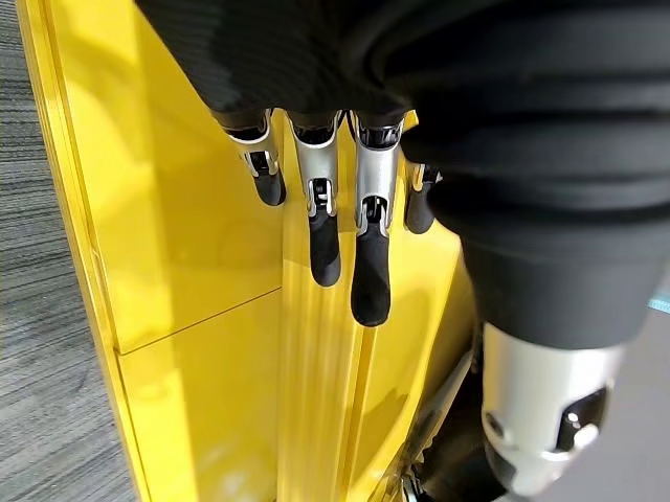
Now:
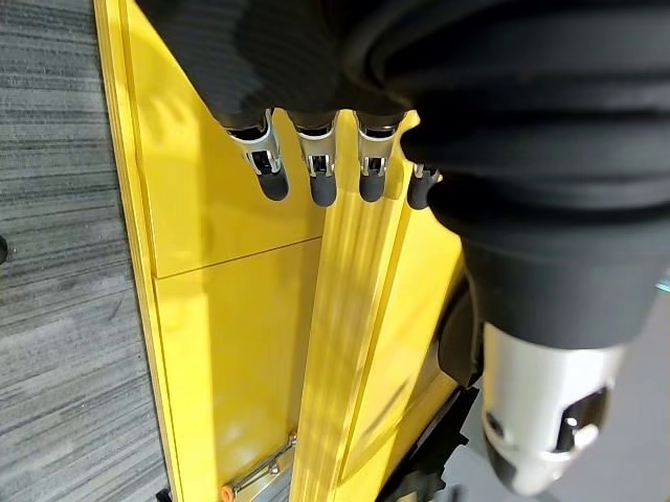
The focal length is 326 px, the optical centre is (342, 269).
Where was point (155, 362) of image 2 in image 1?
[125, 438]
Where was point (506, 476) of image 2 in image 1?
on the gripper
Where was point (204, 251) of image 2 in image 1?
[172, 314]
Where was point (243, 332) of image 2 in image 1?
[222, 390]
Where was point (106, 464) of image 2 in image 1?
out of view
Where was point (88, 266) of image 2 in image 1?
[49, 338]
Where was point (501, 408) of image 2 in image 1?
on the gripper
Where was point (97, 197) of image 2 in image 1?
[55, 265]
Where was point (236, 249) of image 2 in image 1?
[207, 308]
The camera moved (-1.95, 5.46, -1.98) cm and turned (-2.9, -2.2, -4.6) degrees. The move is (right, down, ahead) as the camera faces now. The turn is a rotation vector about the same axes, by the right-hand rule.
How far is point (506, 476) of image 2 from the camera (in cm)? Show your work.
Same point in image 1: it moves with the camera, so can't triangulate
Depth by eye ~ 8.2 cm
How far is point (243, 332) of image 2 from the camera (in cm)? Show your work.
Same point in image 1: (222, 390)
Lens distortion: small
With the camera's turn undone = (222, 390) rotated by (2.9, 2.2, 4.6) degrees = (230, 361)
Parallax in y = 361 - 332 = 29 px
Pixels from centre = 361 - 269 = 92 px
Depth = (focal length * move down - pixels from centre * move ahead) / parallax = (326 * 5.46 - 92 * (-1.98)) / 29 = (1779.96 - (-182.16)) / 29 = 1962.12 / 29 = 67.7 cm
